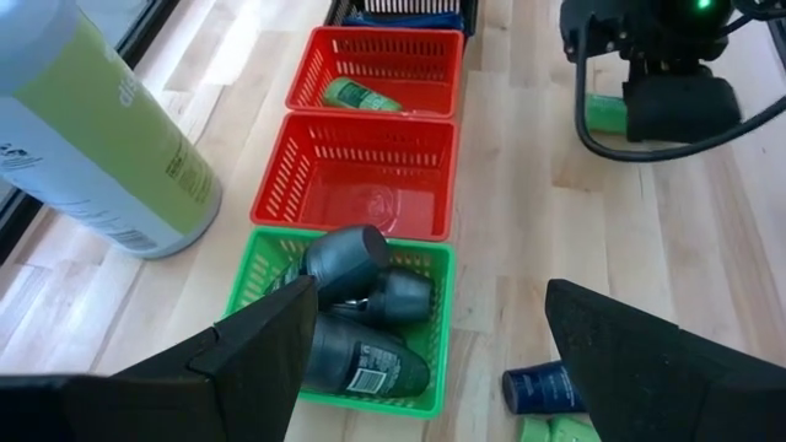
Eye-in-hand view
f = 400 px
What is the lateral distance, with direction, from the gripper tips to the green bottle seen at column 348, row 96?
Left 59 millimetres.
In the approach direction, what's the distance between the fingertips and the green basket seen at column 276, row 244?
189 millimetres.
What is the current distance between the fingertips and the red basket seen at column 361, row 171?
285 millimetres.
in gripper-cam coordinates, is the green bottle seen at column 348, row 96 an up move or a down move?
Up.
how far sideways is the green basket seen at column 276, row 244 from the tool tip
Left 104 millimetres.
What advance is still needed to bring the fingertips level with the green bottle seen at column 348, row 96?
315 millimetres.
